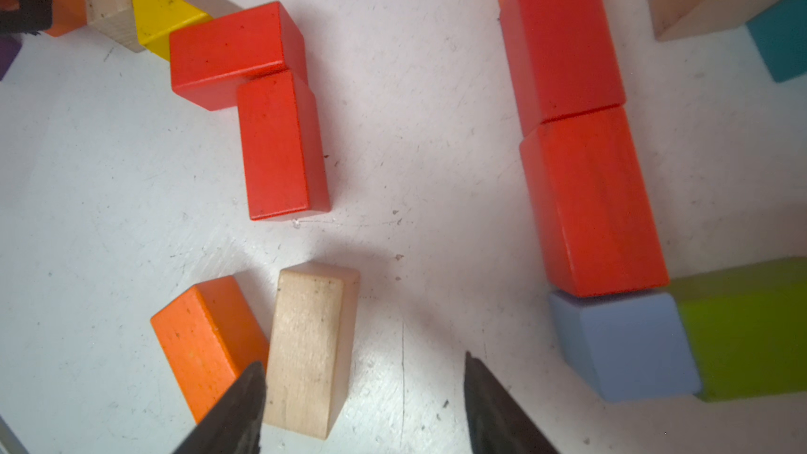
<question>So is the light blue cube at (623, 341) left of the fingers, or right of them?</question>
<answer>right</answer>
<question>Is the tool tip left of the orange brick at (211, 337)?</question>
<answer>no</answer>
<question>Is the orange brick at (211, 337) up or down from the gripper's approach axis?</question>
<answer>down</answer>
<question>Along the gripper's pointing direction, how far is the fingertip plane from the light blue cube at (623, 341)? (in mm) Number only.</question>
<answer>13</answer>
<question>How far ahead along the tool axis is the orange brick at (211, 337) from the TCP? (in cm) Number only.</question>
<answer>3.7</answer>
